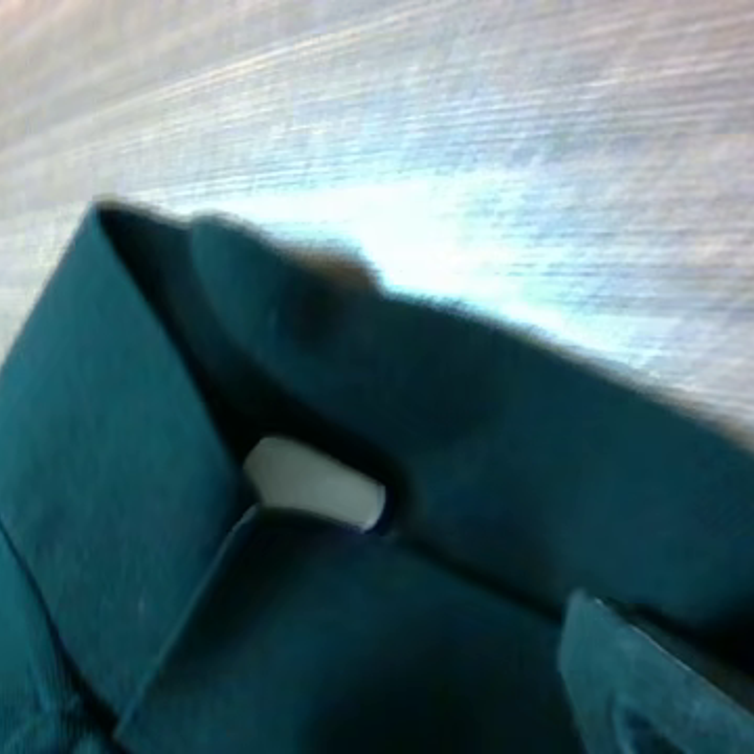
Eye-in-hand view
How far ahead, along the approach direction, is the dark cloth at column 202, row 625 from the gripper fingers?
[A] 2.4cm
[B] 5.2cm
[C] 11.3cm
A
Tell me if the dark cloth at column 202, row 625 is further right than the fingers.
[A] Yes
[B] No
B
